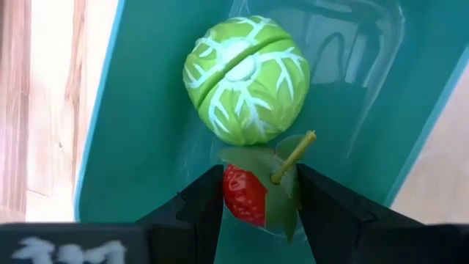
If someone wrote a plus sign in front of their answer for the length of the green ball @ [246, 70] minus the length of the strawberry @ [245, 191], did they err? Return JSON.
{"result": "no"}

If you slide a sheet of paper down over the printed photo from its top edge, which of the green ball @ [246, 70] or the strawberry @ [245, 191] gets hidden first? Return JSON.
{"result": "the green ball"}

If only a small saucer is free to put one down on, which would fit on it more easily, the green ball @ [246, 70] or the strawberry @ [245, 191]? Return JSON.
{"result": "the strawberry"}

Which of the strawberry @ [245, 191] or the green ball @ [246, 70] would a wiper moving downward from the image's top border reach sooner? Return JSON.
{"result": "the green ball"}

